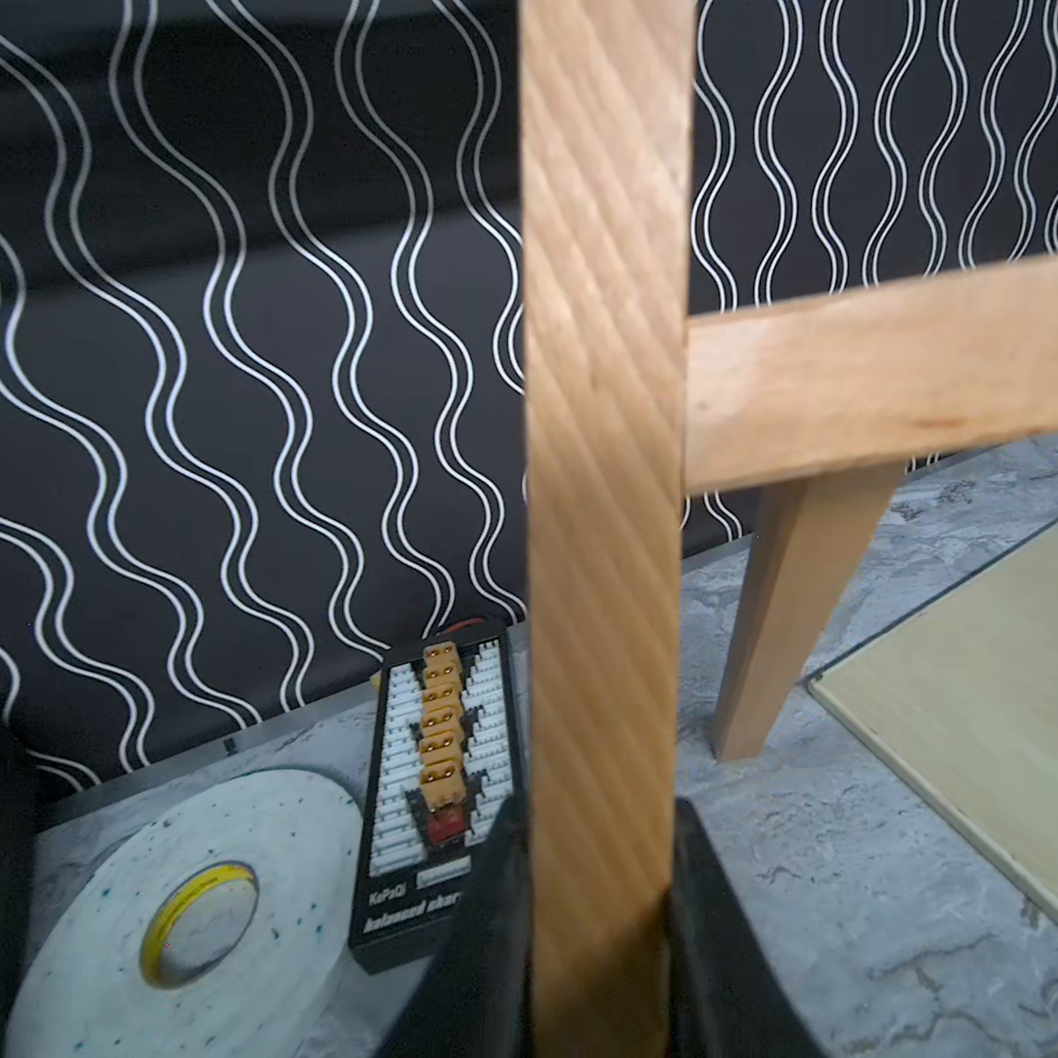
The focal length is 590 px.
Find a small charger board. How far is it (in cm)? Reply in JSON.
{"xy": [434, 808], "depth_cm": 24.3}
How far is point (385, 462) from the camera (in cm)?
30.4
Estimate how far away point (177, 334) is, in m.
0.251
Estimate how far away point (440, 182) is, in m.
0.264
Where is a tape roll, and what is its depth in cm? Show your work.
Location: (186, 916)
Edges: (63, 913), (348, 913)
Apparent span = 348 - 63 = 285 px
Actual span: about 11.5 cm
Depth = focal length * actual span / apparent span = 590 * 11.5 / 285 = 23.8 cm
